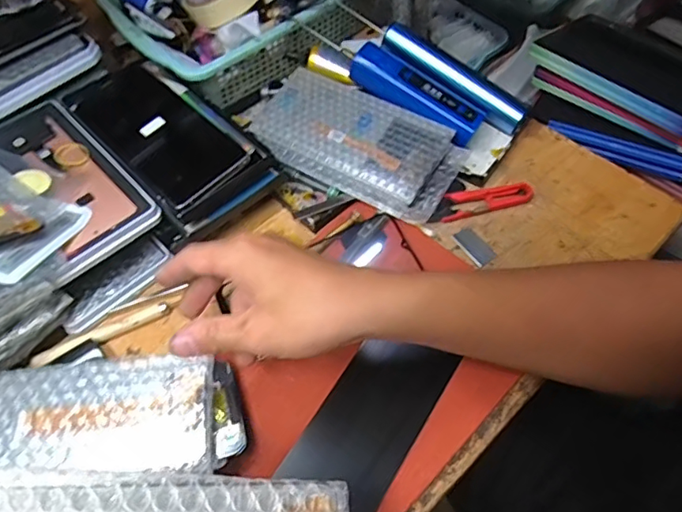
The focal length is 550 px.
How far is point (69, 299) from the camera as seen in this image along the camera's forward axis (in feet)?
1.389

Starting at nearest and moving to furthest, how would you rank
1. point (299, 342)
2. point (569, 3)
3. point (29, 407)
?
point (299, 342)
point (29, 407)
point (569, 3)

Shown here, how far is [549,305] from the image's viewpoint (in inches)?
12.82

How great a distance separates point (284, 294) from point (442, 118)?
0.255 m

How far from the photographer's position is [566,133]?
50.7 cm

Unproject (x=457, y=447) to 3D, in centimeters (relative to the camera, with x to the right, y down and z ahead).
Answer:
(8.0, 13.2, 37.0)

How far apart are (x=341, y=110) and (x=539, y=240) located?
0.209 m

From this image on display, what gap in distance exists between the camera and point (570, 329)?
0.325 m

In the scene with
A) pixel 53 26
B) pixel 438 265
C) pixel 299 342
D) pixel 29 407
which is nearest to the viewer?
pixel 299 342

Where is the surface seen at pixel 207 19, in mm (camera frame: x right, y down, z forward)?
(-135, -240, 567)

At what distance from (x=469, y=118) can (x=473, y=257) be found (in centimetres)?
12.8

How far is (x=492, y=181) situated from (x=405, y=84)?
0.116 metres

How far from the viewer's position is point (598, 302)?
0.323 m

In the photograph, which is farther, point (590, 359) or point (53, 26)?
point (53, 26)

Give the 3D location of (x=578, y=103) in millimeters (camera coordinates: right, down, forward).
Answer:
(229, -147, 521)

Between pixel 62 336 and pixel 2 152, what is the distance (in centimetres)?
15.9

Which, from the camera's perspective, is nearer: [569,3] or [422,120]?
[422,120]

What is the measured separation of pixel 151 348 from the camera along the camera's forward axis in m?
0.441

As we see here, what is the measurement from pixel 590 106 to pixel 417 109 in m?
0.167

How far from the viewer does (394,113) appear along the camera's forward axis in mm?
496

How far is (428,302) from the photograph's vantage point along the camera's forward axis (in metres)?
0.319

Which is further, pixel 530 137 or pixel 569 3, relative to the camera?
pixel 569 3

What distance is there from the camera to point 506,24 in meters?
0.737
